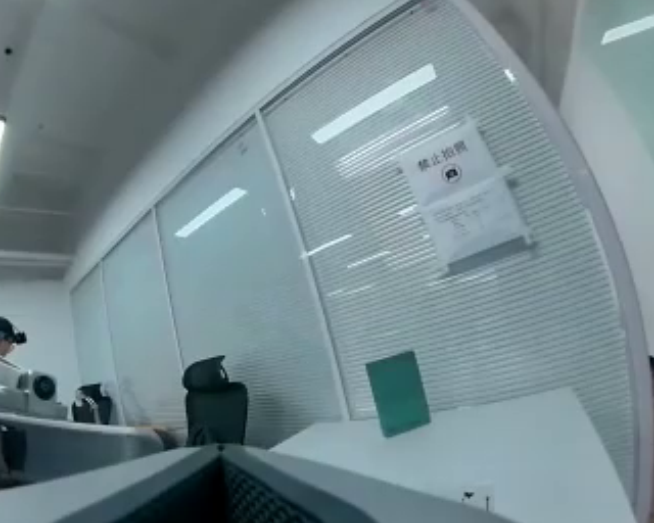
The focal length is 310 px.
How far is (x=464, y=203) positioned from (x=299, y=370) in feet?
3.363

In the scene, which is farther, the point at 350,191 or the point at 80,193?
the point at 80,193

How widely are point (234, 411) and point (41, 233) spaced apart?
3805mm

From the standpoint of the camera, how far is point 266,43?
172.9cm

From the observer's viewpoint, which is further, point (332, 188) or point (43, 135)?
point (43, 135)

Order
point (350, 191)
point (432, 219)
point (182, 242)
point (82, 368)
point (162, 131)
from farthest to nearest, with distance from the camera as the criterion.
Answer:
point (82, 368) → point (162, 131) → point (182, 242) → point (350, 191) → point (432, 219)

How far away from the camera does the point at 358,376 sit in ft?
4.335

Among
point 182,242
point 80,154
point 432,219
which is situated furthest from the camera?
point 80,154

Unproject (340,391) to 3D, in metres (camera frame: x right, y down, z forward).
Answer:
(0.079, 0.575, 1.340)

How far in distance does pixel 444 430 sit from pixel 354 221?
0.883 m

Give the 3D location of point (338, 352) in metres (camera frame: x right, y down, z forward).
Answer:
(0.061, 0.404, 1.378)

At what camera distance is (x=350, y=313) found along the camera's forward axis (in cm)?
137.5

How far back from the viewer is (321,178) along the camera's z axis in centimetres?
149.2

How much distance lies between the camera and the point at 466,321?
1.153m

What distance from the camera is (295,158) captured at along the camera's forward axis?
1.574m

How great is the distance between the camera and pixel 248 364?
161.3 cm

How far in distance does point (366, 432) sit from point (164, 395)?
65.85 inches

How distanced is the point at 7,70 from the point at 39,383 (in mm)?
3105

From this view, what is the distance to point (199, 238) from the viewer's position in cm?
188.4

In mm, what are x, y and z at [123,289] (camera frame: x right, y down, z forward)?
(-1783, 215, 2329)

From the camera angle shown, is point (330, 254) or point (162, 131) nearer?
point (330, 254)

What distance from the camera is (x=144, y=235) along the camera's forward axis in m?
2.206

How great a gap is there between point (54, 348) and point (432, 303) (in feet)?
13.220
